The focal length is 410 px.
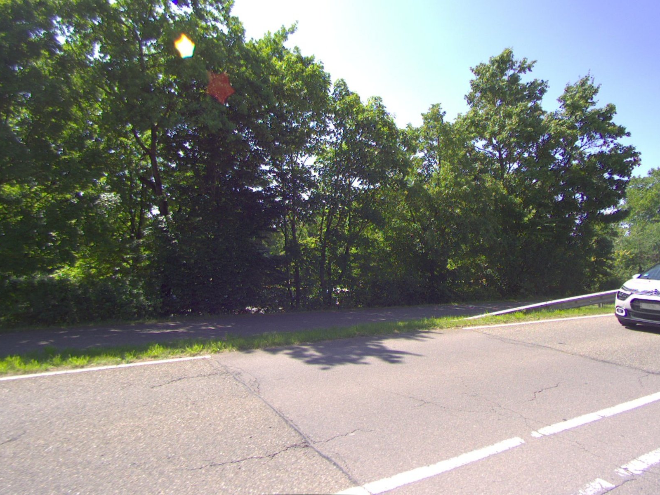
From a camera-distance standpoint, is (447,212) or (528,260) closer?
(447,212)

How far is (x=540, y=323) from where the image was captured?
28.2 ft

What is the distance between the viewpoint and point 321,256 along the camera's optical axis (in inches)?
551

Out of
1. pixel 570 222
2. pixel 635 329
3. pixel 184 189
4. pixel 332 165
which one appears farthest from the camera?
pixel 570 222

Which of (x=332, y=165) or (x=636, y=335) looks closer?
(x=636, y=335)

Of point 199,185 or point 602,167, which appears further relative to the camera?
point 602,167

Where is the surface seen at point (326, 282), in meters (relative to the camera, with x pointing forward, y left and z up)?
(14.97, 0.15, -1.23)

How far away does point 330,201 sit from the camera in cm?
1338

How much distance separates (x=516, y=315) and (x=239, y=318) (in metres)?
6.71

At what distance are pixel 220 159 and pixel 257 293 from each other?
162 inches

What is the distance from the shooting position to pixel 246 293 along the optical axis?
41.0 ft

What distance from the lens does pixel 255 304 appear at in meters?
14.0

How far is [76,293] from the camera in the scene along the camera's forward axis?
10345 millimetres

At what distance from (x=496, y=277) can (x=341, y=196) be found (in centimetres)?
943

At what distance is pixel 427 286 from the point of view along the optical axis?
56.3 feet

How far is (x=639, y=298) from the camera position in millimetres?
9333

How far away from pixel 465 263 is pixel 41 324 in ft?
54.9

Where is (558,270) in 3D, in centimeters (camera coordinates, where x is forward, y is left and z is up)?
(2316, -1260, -123)

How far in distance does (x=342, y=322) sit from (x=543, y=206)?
14.2m

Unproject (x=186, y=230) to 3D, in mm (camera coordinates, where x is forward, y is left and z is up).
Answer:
(12125, 4358, 500)

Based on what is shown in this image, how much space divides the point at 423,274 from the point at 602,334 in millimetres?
10330

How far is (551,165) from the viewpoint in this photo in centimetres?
1887

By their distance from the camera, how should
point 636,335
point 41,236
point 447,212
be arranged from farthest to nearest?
point 447,212 > point 41,236 > point 636,335
